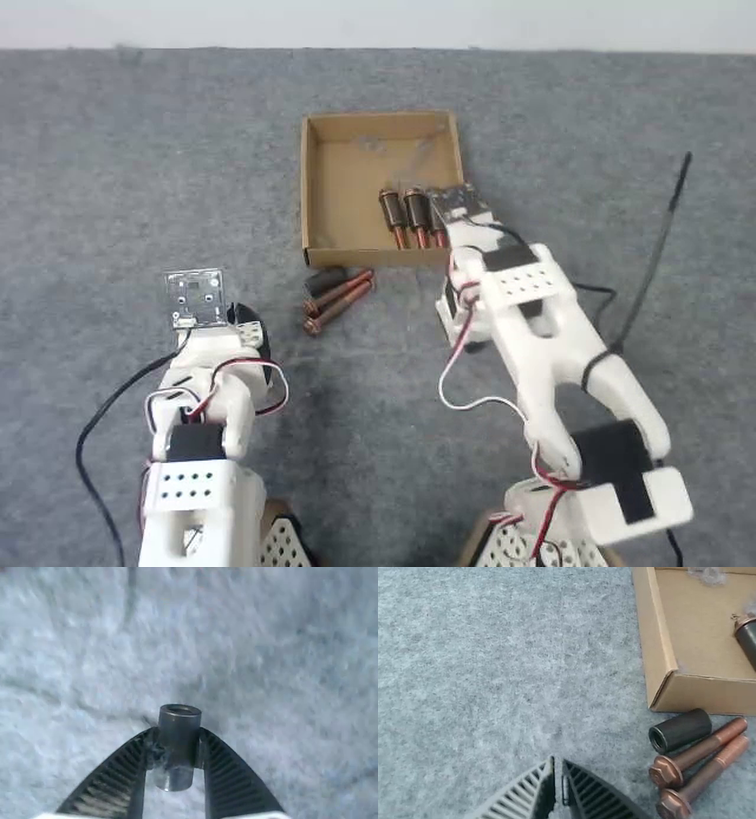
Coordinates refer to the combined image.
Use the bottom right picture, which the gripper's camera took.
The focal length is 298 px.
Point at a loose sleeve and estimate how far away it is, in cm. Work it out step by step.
Pixel: (680, 730)
Endpoints: (651, 743), (709, 719)
Size in the image = sqrt((709 - 651)^2 + (743 - 719)^2) = 63 px
Actual size ≈ 3.8 cm
Depth = focal length * actual size / size in the image = 298 * 3.8 / 63 = 18.0 cm
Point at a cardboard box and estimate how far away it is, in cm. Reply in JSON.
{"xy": [722, 694], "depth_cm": 17.9}
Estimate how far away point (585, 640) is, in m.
0.23
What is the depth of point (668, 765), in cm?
15.9
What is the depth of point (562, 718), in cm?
19.1
